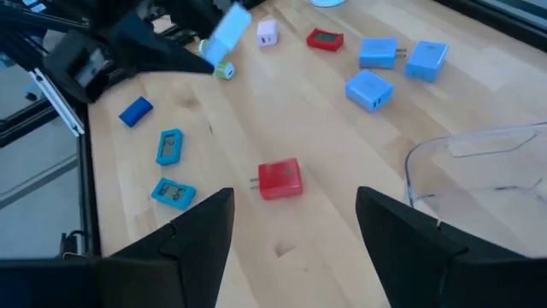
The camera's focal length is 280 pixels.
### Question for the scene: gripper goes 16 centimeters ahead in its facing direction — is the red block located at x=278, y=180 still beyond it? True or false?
true

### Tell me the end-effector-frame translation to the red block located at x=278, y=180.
left by 0.4 centimeters, then down by 11.1 centimeters, then forward by 24.0 centimeters

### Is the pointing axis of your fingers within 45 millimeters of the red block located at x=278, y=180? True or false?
false

